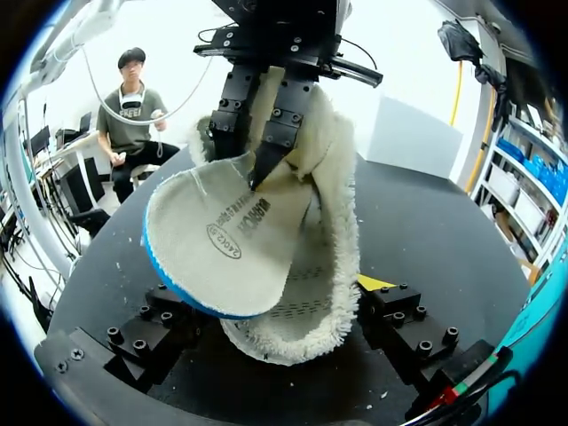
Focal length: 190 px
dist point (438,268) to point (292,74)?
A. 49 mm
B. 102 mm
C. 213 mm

C.

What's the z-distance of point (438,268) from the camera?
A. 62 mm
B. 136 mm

B.

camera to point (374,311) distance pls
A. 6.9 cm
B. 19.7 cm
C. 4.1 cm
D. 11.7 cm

A.

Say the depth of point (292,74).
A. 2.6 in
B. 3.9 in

B.

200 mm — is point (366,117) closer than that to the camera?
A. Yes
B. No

B.

